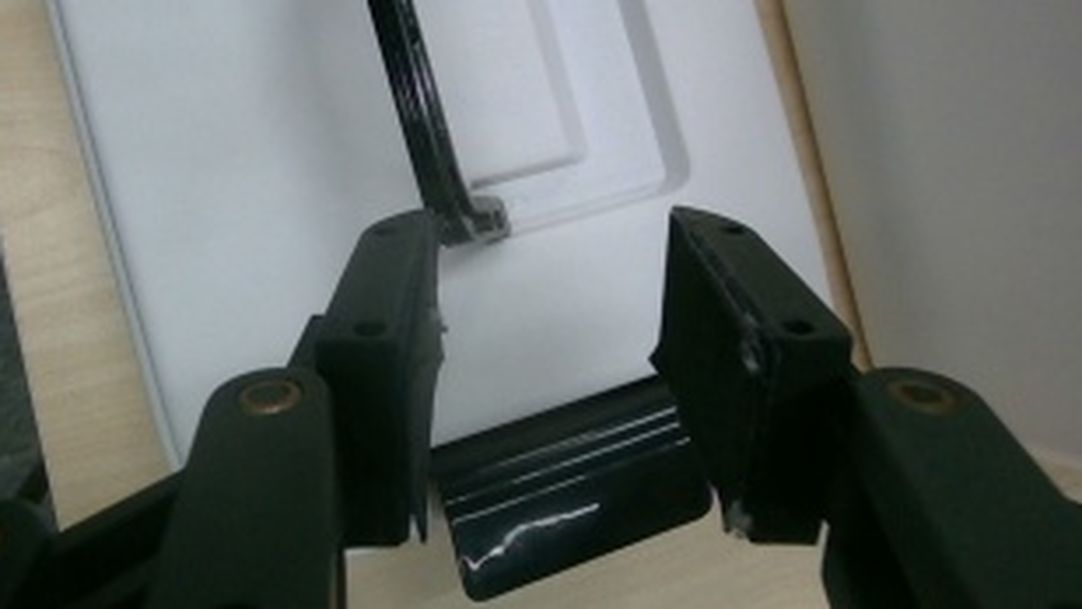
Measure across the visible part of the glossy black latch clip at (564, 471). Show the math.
Physical span ≈ 3.3 cm
Endpoints: (546, 414), (593, 557)
Span in the image = √((593 − 546)² + (557 − 414)²) = 151 px
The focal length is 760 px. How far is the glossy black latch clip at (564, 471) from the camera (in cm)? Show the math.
Depth = focal length × physical span ÷ span in the image = 760 × 3.3 ÷ 151 = 16.6 cm
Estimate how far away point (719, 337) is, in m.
0.08
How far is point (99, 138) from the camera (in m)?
0.18
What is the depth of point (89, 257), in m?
0.20
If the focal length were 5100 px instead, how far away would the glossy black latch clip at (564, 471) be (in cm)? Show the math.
Depth = focal length × physical span ÷ span in the image = 5100 × 3.3 ÷ 151 = 111.5 cm
